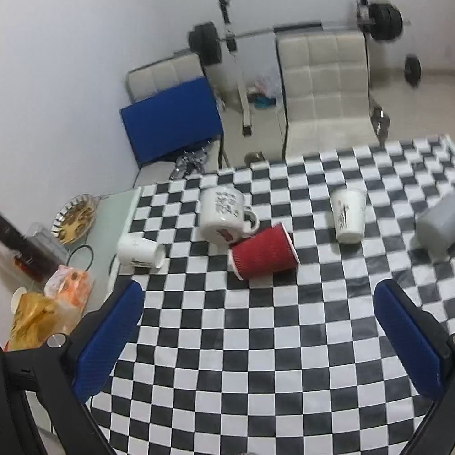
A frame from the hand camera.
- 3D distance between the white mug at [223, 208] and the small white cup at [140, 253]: 19.9 centimetres.
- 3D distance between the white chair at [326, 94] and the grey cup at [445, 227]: 95.2 centimetres.
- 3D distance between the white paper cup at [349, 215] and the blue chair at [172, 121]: 103.0 centimetres.
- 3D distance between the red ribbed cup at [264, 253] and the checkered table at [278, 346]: 16.4 centimetres.
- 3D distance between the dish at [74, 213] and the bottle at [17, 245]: 28.3 centimetres.
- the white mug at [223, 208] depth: 53.8 centimetres.
